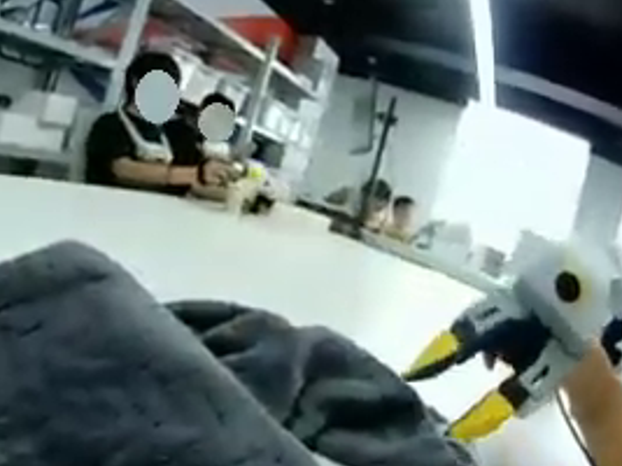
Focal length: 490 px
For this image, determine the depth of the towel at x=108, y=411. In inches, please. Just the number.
7.3
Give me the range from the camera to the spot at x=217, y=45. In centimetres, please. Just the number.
383.9
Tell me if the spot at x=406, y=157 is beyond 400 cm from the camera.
Yes
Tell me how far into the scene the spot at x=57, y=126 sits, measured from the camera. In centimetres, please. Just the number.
227.6
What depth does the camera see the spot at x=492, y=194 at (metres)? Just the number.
6.120
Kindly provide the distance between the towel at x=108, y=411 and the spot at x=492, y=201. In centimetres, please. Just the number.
643.2
